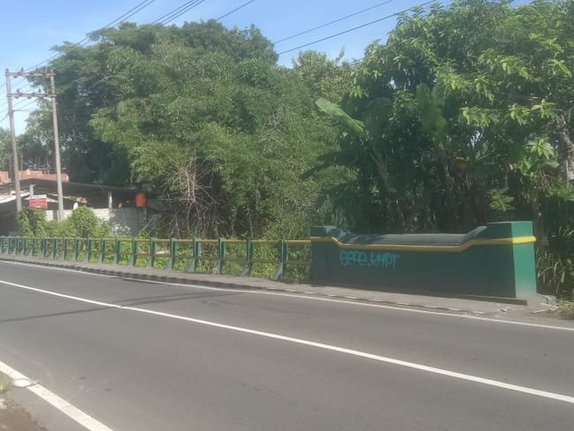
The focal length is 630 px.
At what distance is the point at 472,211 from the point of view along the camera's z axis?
16271mm

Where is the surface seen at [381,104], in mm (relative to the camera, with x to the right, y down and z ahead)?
(2321, -2739, 15609)

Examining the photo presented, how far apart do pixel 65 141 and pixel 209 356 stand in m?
48.8

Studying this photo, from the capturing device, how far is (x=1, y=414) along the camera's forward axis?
6.10 metres

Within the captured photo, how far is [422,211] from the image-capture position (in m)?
16.8

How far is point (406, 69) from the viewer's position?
642 inches

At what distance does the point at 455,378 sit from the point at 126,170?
4033cm

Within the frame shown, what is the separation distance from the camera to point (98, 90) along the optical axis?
48621 millimetres

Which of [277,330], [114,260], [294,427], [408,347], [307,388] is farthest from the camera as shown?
[114,260]

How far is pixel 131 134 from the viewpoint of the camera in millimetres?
33434

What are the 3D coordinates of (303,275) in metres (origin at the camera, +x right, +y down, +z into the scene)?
(0.45, 1.67, 17.44)

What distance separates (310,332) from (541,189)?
7870 millimetres

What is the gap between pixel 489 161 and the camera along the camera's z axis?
1447 centimetres

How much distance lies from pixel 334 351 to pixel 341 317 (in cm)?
290

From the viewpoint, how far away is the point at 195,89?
31197 millimetres

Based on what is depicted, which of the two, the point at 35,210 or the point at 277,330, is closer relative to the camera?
the point at 277,330

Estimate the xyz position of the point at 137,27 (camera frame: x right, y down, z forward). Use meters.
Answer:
(-10.71, -13.38, 44.41)

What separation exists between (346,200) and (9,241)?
2937cm

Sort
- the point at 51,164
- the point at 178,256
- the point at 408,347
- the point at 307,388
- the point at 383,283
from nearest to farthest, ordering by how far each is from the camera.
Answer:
the point at 307,388 → the point at 408,347 → the point at 383,283 → the point at 178,256 → the point at 51,164

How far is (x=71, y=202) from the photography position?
46.1 metres

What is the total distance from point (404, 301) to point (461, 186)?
16.3ft

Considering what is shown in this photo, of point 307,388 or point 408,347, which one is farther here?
point 408,347

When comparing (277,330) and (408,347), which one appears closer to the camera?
(408,347)
